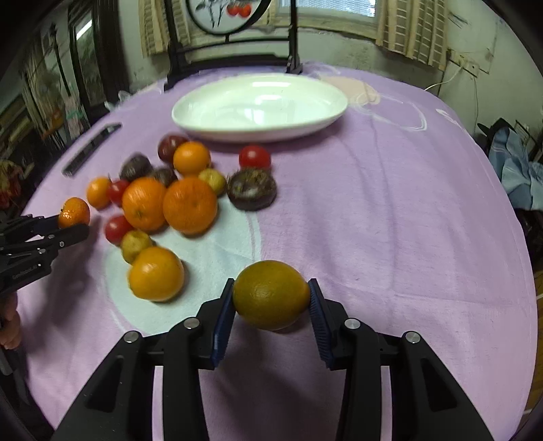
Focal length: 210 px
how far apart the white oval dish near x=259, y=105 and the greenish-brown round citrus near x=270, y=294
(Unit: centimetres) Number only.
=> 30.3
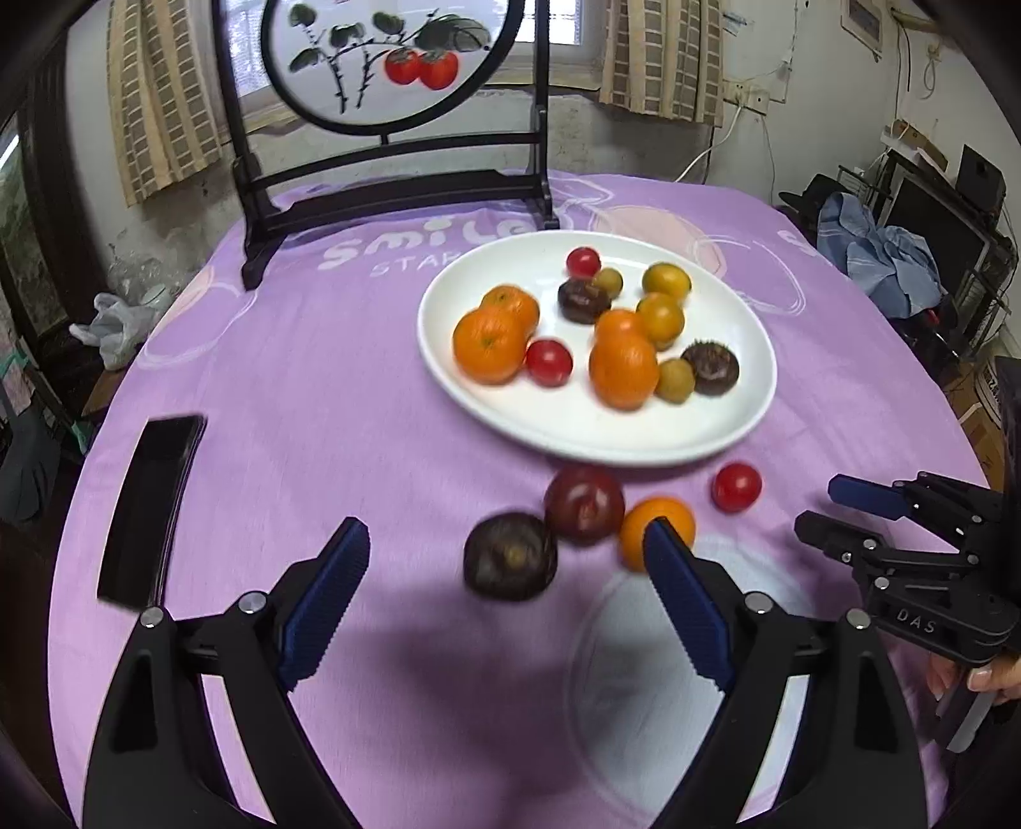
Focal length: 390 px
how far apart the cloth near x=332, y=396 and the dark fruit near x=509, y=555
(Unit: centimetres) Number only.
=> 16.4
